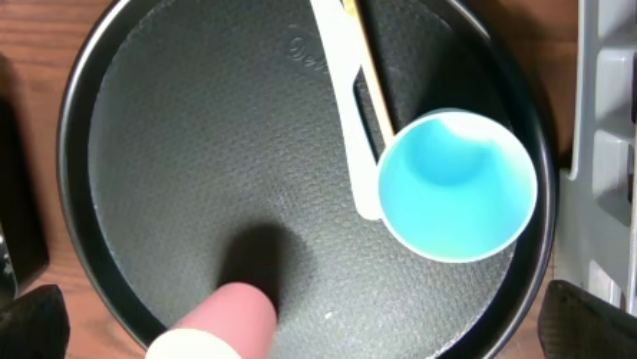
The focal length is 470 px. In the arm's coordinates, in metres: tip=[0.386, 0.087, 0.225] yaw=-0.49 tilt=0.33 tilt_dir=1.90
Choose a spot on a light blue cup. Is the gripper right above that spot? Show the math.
Light blue cup: pixel (458, 174)
Spot straight below the gripper: (377, 161)
Gap right in the image ≈ 0.046 m
Gap up in the image ≈ -0.021 m
Image right, in the arm's axes = (cos(yaw), sin(yaw)) = (cos(-0.49), sin(-0.49)) = (0.882, -0.471)
Image up, in the arm's axes = (-sin(yaw), cos(yaw)) = (0.471, 0.882)
Move = gap right × image right + gap up × image up = 0.046 × (0.882, -0.471) + (-0.021) × (0.471, 0.882) = (0.031, -0.040) m
New position = tip + move = (0.386, 0.087) + (0.031, -0.040) = (0.417, 0.047) m
Distance to move = √(0.031² + (-0.040)²) = 0.051 m
Lined up (within 0.02 m)? 0.051 ≥ 0.02, so no
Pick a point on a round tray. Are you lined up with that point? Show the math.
Round tray: pixel (203, 175)
Spot straight below the gripper: (377, 161)
Gap right in the image ≈ -0.139 m
Gap up in the image ≈ -0.037 m
Image right, in the arm's axes = (cos(yaw), sin(yaw)) = (cos(-0.49), sin(-0.49)) = (0.882, -0.471)
Image up, in the arm's axes = (-sin(yaw), cos(yaw)) = (0.471, 0.882)
Move = gap right × image right + gap up × image up = -0.139 × (0.882, -0.471) + (-0.037) × (0.471, 0.882) = (-0.140, 0.033) m
New position = tip + move = (0.386, 0.087) + (-0.140, 0.033) = (0.246, 0.120) m
Distance to move = √((-0.140)² + 0.033²) = 0.144 m
Lined up (within 0.02 m)? 0.144 ≥ 0.02, so no
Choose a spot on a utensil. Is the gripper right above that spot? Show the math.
Utensil: pixel (333, 23)
Spot straight below the gripper: (377, 161)
Gap right in the image ≈ -0.037 m
Gap up in the image ≈ 0.073 m
Image right, in the arm's axes = (cos(yaw), sin(yaw)) = (cos(-0.49), sin(-0.49)) = (0.882, -0.471)
Image up, in the arm's axes = (-sin(yaw), cos(yaw)) = (0.471, 0.882)
Move = gap right × image right + gap up × image up = -0.037 × (0.882, -0.471) + 0.073 × (0.471, 0.882) = (0.002, 0.082) m
New position = tip + move = (0.386, 0.087) + (0.002, 0.082) = (0.388, 0.169) m
Distance to move = √(0.002² + 0.082²) = 0.082 m
Lined up (within 0.02 m)? 0.082 ≥ 0.02, so no
